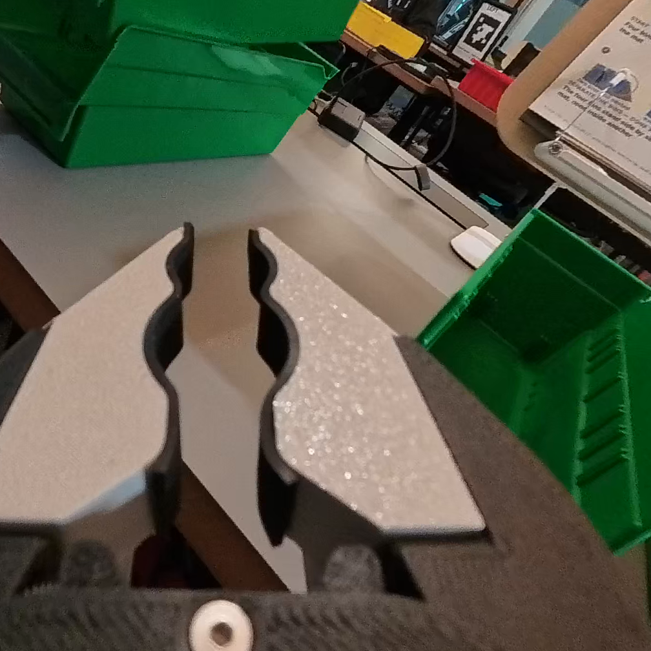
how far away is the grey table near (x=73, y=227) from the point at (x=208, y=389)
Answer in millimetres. 123 millimetres
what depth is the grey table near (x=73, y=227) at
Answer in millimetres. 268 millimetres
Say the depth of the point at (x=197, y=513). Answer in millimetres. 213 millimetres
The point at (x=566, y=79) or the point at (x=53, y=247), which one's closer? the point at (x=53, y=247)
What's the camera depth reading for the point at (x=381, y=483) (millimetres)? 73 millimetres
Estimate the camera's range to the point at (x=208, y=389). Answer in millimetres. 247 millimetres
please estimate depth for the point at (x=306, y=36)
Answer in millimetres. 380 millimetres
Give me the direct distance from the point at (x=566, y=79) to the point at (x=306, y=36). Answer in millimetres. 287 millimetres
